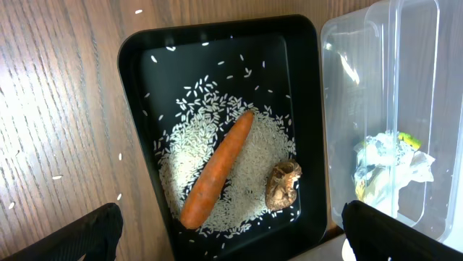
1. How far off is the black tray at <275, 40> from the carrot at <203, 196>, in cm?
18.3 centimetres
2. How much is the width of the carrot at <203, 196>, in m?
My estimate is 0.023 metres.
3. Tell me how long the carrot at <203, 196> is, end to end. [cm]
Best guess, 13.5 centimetres.
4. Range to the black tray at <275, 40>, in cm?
25.8 centimetres or so.
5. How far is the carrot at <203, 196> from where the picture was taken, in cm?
About 23.4 centimetres from the camera.
